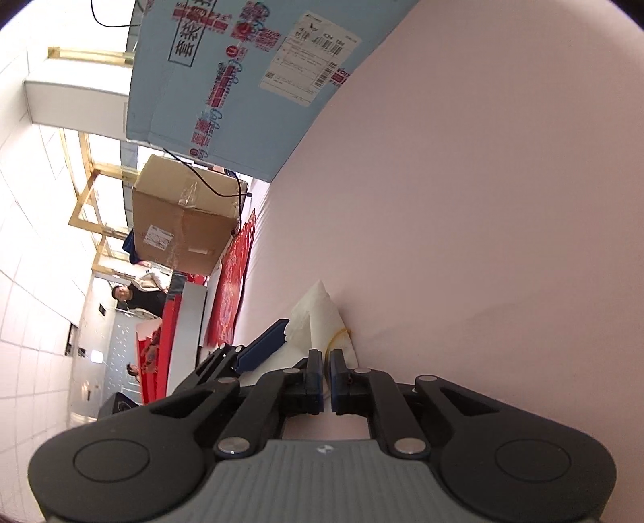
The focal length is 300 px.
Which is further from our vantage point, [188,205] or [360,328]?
[188,205]

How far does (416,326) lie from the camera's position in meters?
0.139

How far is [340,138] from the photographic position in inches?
11.09

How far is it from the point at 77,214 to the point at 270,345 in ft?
11.652

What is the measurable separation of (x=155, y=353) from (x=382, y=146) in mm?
872

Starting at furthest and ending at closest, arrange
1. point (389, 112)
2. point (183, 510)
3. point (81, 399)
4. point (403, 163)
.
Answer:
point (81, 399)
point (389, 112)
point (403, 163)
point (183, 510)

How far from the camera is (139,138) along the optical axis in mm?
394

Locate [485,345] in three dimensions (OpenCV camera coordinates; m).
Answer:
(0.063, 0.023, 0.103)

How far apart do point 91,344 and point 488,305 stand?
5.849m

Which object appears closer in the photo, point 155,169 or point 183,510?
point 183,510

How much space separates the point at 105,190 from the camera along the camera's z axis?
9.928 ft

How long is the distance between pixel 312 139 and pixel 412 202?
25.3 cm

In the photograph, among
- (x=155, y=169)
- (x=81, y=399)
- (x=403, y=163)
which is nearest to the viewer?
(x=403, y=163)

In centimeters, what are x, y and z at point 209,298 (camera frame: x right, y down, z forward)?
(-32.1, 3.4, 81.1)

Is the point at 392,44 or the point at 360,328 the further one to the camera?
the point at 392,44

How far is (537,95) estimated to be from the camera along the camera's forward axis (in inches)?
3.59

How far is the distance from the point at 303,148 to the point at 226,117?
0.410 feet

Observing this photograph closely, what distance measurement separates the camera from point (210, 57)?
0.278 m

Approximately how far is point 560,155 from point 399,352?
0.118 m

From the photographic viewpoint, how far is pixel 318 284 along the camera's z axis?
19.3cm

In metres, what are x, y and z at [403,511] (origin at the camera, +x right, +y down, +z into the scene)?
(0.013, 0.036, 0.037)

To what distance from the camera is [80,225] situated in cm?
242.7

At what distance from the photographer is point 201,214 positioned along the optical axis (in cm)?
67.9
